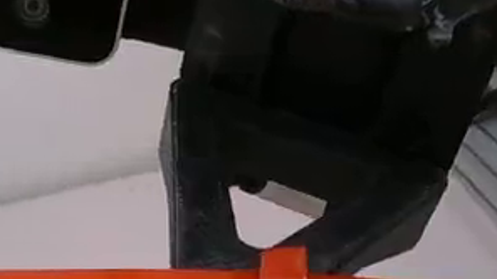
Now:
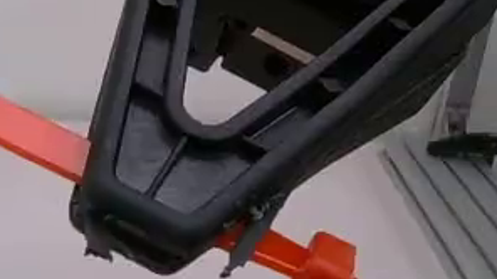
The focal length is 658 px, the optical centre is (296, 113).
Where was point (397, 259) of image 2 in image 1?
[457, 234]
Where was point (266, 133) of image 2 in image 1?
moved
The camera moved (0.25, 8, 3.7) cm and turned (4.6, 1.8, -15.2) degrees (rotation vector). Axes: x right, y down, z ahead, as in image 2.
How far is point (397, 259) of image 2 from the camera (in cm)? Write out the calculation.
In image 1: (457, 234)
Lens distortion: small
With the camera's turn undone = (457, 234) rotated by (-4.6, -1.8, 15.2) degrees = (394, 324)
Parallax in y = 324 - 259 = 65 px
Pixels from centre = 324 - 113 = 211 px
Depth = (focal length * move down - pixels from centre * move ahead) / parallax = (658 * 8 - 211 * 3.7) / 65 = (5264 - 780.7) / 65 = 4483.3 / 65 = 69.0 cm
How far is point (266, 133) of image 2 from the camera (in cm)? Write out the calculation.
In image 1: it moved, so can't triangulate
Depth by eye: about 8.7 cm
